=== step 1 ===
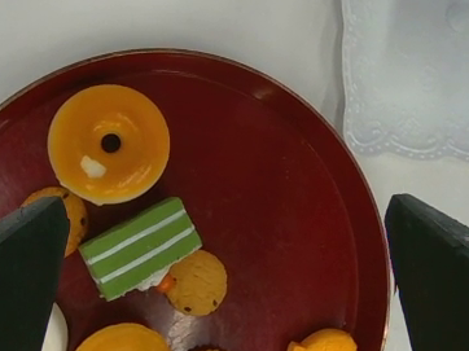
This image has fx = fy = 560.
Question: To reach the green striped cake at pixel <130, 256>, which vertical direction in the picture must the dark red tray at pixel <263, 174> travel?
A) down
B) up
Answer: A) down

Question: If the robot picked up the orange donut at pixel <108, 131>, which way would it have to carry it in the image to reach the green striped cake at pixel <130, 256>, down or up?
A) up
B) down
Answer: B) down

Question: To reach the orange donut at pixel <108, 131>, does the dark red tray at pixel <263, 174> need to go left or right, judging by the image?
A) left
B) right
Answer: A) left

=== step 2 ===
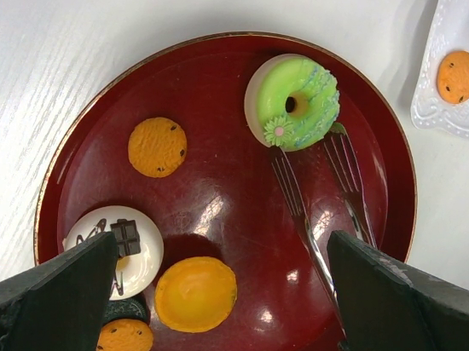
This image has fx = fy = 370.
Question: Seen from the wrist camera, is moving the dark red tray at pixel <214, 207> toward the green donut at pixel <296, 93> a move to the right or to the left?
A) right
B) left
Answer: A) right

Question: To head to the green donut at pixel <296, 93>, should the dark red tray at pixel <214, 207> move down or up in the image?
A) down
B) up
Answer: B) up

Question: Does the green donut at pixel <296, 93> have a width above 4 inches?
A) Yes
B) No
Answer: B) No

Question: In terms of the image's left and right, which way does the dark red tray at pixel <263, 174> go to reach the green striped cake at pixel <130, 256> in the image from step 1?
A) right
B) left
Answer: B) left

